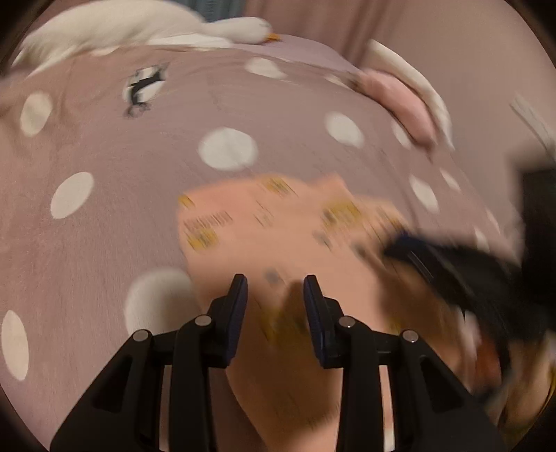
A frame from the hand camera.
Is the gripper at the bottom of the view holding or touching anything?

No clear grip; fingers over peach cloth

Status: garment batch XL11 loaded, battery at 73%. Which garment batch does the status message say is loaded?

The loaded garment batch is XL11.

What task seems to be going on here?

Handling or folding a garment

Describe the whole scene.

A peach cloth with a yellow and grayish print lies on a brownish bed covering with white polka dots. Black gripper fingers reach in from the bottom, and a blurry dark object reaches in from the right. White and pink soft items, which look like pillows, are near the far edge of the bed.

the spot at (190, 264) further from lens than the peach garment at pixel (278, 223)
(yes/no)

No.

